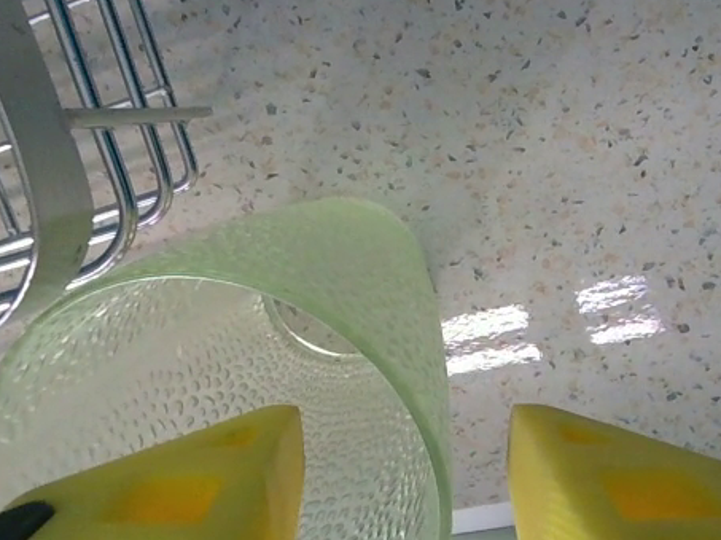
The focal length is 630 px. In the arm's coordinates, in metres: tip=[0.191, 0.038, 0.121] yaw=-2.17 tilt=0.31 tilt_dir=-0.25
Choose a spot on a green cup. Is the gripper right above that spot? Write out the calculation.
Green cup: pixel (317, 277)
Where the gripper would land: (404, 437)
Error right in the picture: about -0.014 m
Error up in the picture: about 0.022 m
Picture right, in the arm's axes = (cos(yaw), sin(yaw)) = (cos(-2.17), sin(-2.17)) = (-0.564, -0.826)
Picture up, in the arm's axes = (-sin(yaw), cos(yaw)) = (0.826, -0.564)
Move = error right * picture right + error up * picture up = -0.014 * (-0.564, -0.826) + 0.022 * (0.826, -0.564) = (0.026, -0.001) m
New position = tip + move = (0.191, 0.038) + (0.026, -0.001) = (0.217, 0.037) m
Distance to move = sqrt(0.026^2 + (-0.001)^2) = 0.026 m
Lined up (within 0.02 m)? 0.026 >= 0.02, so no
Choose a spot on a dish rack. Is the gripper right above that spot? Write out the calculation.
Dish rack: pixel (23, 75)
Where the gripper would land: (404, 437)
Error right in the picture: about -0.057 m
Error up in the picture: about 0.055 m
Picture right, in the arm's axes = (cos(yaw), sin(yaw)) = (cos(-2.17), sin(-2.17)) = (-0.564, -0.826)
Picture up, in the arm's axes = (-sin(yaw), cos(yaw)) = (0.826, -0.564)
Move = error right * picture right + error up * picture up = -0.057 * (-0.564, -0.826) + 0.055 * (0.826, -0.564) = (0.078, 0.016) m
New position = tip + move = (0.191, 0.038) + (0.078, 0.016) = (0.269, 0.054) m
Distance to move = sqrt(0.078^2 + 0.016^2) = 0.080 m
Lined up (within 0.02 m)? 0.080 >= 0.02, so no
